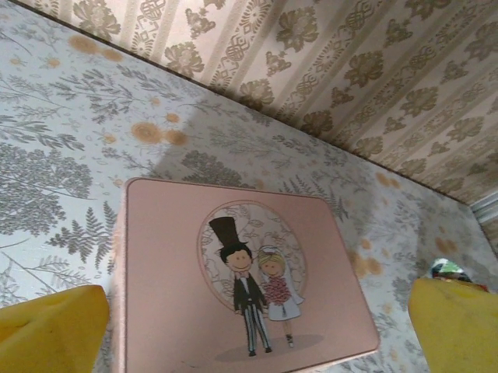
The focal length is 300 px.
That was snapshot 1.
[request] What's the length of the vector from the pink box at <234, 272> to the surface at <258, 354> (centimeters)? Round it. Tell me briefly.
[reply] approx 7 centimeters
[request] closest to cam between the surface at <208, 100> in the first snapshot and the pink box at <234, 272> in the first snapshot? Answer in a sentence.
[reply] Pretty sure it's the pink box at <234, 272> in the first snapshot.
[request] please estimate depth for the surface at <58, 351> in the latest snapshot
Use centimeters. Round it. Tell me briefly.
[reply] About 7 centimeters from the camera.
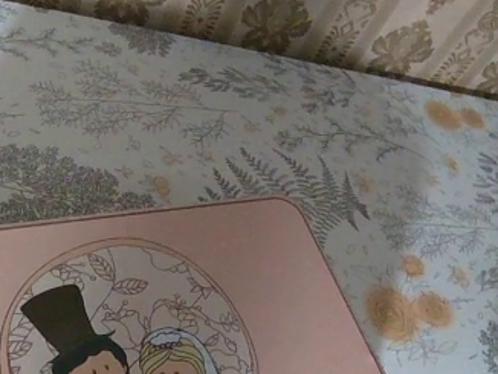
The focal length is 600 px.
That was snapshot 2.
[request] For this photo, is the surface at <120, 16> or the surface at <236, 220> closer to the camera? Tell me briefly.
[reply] the surface at <236, 220>
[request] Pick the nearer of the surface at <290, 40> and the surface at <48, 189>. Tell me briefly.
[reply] Should be the surface at <48, 189>.
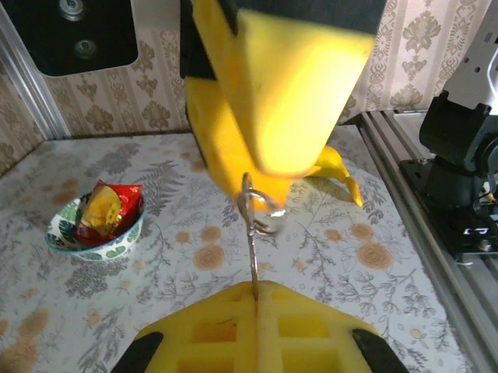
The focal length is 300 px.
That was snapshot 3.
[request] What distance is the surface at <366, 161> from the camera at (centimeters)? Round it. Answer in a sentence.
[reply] That's 52 centimeters.
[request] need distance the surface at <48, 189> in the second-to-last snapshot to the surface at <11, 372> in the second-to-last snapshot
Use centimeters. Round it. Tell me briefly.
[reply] Close to 19 centimeters.
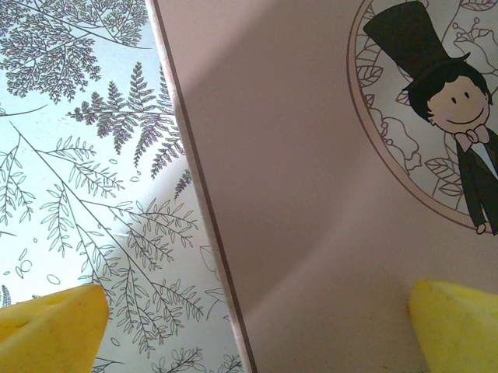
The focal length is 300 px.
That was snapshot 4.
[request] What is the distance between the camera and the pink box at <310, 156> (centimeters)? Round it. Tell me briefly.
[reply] Looks like 11 centimeters.
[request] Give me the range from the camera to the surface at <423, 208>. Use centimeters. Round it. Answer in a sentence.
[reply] The surface at <423, 208> sits about 11 centimeters away.
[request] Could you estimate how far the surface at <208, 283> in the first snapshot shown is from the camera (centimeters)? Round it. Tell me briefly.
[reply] Somewhere near 25 centimeters.
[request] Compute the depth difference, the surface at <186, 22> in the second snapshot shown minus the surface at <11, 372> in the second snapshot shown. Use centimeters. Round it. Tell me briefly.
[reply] Close to 34 centimeters.
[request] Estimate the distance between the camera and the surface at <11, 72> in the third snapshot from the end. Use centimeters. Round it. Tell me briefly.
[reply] 44 centimeters from the camera.
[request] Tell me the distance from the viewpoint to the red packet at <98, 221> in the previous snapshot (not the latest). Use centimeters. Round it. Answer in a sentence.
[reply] It's roughly 39 centimeters from the lens.
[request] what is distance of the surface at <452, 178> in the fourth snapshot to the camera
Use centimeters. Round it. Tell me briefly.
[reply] Maybe 12 centimeters.
